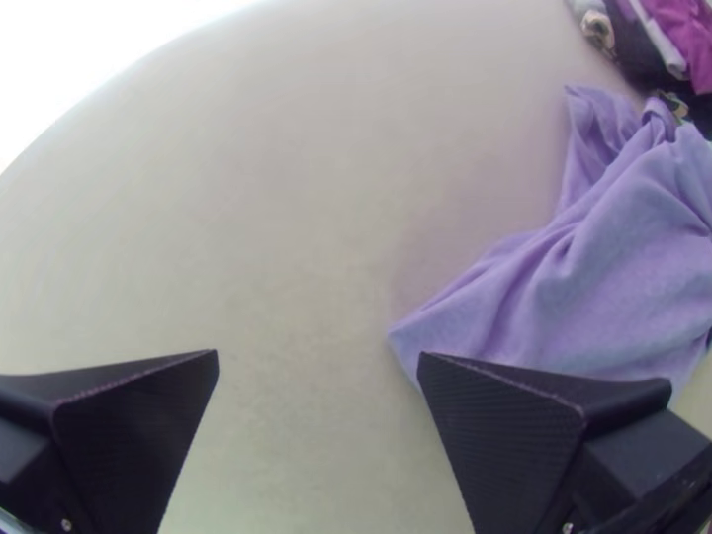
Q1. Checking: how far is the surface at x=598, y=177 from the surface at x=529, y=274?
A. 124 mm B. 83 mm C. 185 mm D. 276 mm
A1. A

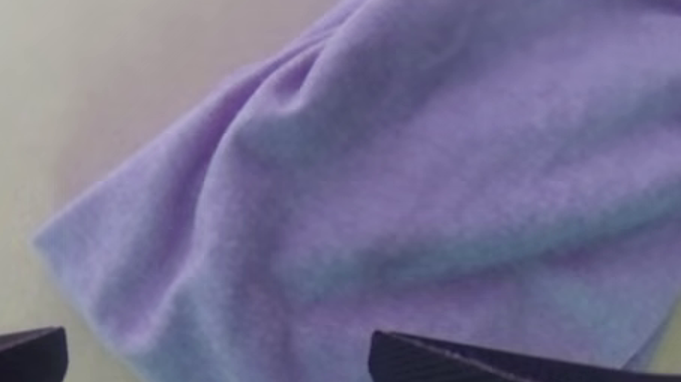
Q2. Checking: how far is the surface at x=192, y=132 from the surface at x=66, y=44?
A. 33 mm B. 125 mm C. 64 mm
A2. C

